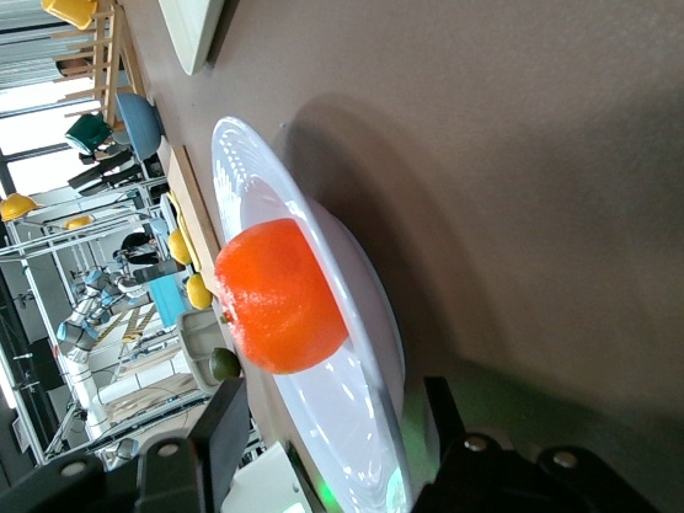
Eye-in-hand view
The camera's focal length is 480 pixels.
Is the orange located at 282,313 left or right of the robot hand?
The answer is left.
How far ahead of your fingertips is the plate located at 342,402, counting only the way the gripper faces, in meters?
0.108 meters forward.
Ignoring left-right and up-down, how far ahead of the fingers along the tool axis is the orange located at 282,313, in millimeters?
Approximately 37 millimeters.
